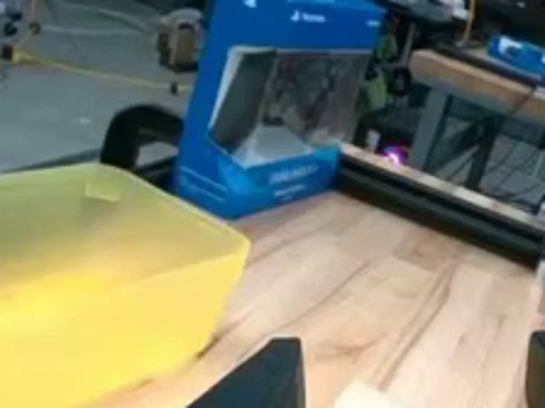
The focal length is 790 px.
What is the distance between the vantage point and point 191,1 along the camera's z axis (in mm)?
5007

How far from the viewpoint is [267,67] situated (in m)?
0.619

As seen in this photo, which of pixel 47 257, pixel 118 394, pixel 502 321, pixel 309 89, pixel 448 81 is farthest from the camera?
pixel 448 81

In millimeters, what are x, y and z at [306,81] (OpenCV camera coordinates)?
(30, -102, 669)

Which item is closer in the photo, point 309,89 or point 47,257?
point 47,257

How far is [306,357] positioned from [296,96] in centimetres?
26.9

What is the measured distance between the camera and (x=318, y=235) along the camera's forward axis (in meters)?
0.667

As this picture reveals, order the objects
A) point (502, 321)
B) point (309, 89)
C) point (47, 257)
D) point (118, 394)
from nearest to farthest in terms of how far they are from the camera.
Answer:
point (118, 394) → point (47, 257) → point (502, 321) → point (309, 89)

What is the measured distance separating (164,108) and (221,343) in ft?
0.999

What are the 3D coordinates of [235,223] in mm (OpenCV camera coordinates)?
(-28, 16, 644)

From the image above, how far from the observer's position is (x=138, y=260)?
0.443 metres

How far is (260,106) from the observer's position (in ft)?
2.107

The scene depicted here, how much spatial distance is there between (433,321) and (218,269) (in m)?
0.225

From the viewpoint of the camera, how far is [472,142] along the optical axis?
3091 millimetres

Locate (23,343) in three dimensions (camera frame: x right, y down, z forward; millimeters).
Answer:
(-99, 56, 325)

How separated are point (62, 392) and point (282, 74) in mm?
347

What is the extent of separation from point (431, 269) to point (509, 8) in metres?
3.712

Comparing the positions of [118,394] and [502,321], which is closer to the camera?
[118,394]

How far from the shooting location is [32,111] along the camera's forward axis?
132.84 inches

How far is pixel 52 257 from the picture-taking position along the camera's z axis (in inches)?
17.61

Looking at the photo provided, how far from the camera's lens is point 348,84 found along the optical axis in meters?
0.728

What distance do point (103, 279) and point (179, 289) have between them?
8.5 cm

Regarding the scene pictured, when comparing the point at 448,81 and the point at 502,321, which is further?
the point at 448,81
